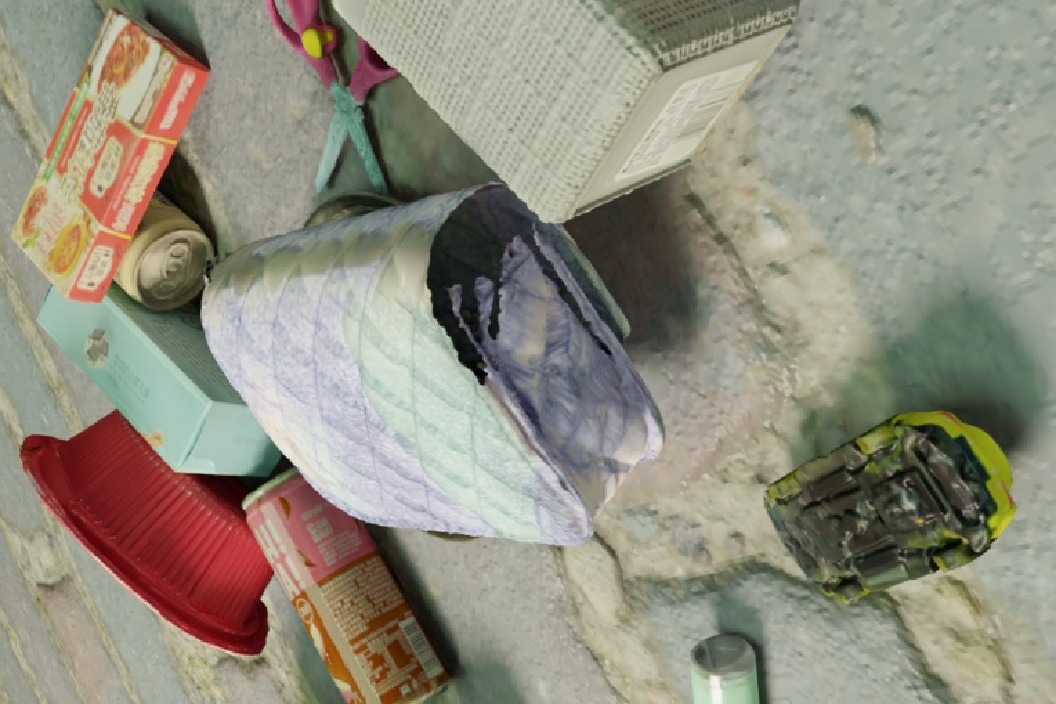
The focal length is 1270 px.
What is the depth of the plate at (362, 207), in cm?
61.3
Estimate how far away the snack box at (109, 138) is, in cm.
72.3
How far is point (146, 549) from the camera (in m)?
0.744
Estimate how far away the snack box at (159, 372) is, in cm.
76.5
